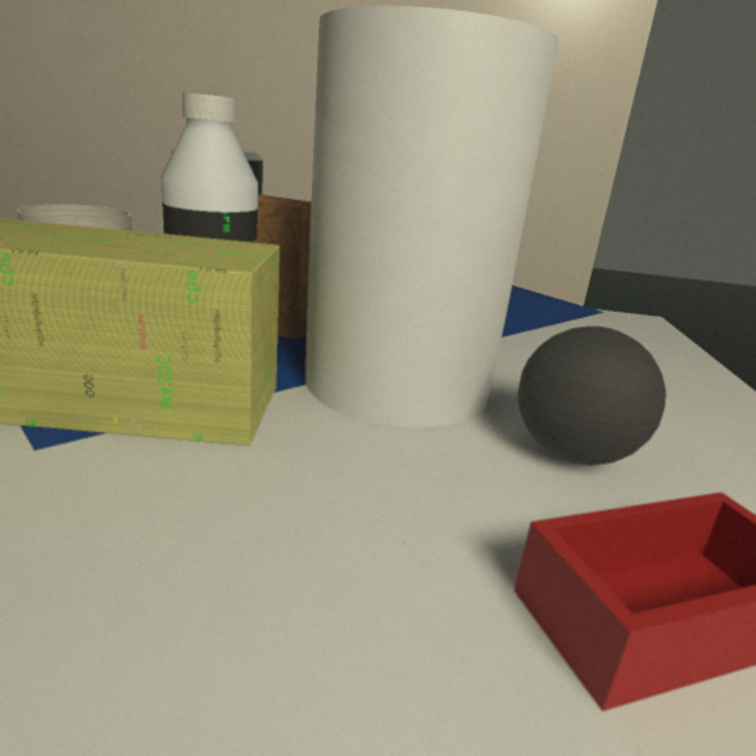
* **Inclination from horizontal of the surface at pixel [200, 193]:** 90°
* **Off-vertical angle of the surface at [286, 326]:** 0°
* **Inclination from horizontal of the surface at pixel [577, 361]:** 47°
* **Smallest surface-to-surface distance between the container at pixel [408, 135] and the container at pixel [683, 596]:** 11.7 cm
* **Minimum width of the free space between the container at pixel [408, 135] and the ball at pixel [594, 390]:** 2.3 cm
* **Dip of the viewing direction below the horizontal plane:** 23°
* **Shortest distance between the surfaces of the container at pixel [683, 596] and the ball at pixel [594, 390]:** 4.4 cm
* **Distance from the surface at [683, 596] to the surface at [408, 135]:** 21.1 cm
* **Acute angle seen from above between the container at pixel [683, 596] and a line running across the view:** 19°
